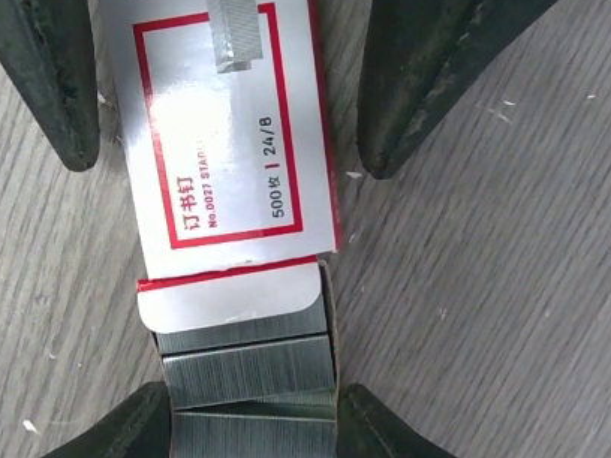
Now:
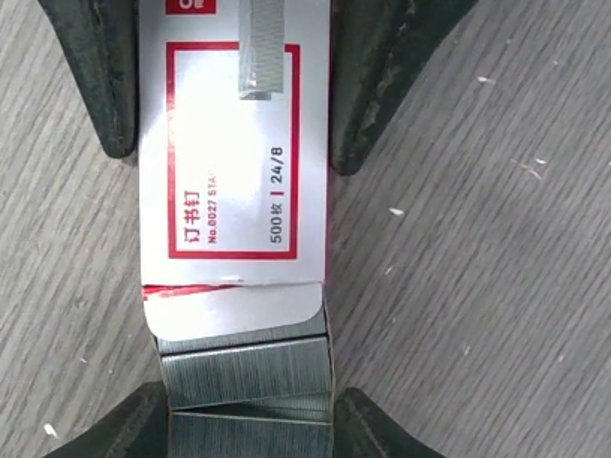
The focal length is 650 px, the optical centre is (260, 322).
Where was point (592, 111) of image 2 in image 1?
[564, 40]
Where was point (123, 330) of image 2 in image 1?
[87, 322]
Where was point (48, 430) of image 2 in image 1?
[28, 426]
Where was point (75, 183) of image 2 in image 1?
[18, 179]
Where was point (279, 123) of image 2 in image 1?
moved
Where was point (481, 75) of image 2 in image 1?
hidden
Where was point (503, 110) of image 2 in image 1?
hidden
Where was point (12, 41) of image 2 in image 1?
out of view
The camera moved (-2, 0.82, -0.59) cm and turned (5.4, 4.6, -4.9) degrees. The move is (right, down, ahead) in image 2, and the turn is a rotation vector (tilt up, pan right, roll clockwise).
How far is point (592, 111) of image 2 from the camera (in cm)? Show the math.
Match in image 1: (564, 40)
Lens distortion: small
Without the rotation = (564, 40) rotated by (-5.4, -4.6, 4.9) degrees = (513, 141)
Parallax in x = 513 − 592 = -79 px
Pixels from centre = 513 − 260 = 253 px
Depth = (focal length × move right − pixels from centre × move ahead) ÷ parallax = (650 × (-2) − 253 × (-0.59)) ÷ (-79) = (-1300 − (-149.27)) ÷ (-79) = -1150.73 ÷ (-79) = 14.6 cm
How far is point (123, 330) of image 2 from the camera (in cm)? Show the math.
Match in image 1: (87, 322)
Lens distortion: small
Without the rotation = (87, 322) rotated by (-5.4, -4.6, 4.9) degrees = (27, 367)
Parallax in x = 27 − 123 = -96 px
Pixels from centre = 27 − 260 = -233 px
Depth = (focal length × move right − pixels from centre × move ahead) ÷ parallax = (650 × (-2) − (-233) × (-0.59)) ÷ (-96) = (-1300 − 137.47) ÷ (-96) = -1437.47 ÷ (-96) = 15.0 cm
